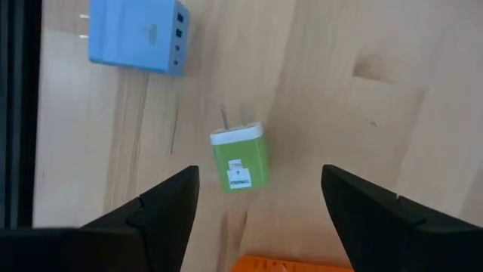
What's the approach distance from the fingertips to the light blue charger block at <136, 38>?
Answer: 6.3 centimetres
How far does the light blue charger block at <136, 38> sit to either side of the jaws?
Answer: 7.4 centimetres left
How far vertically does the light blue charger block at <136, 38> sit from the gripper's forward line, in the gripper's own frame?
Answer: 5.9 centimetres up
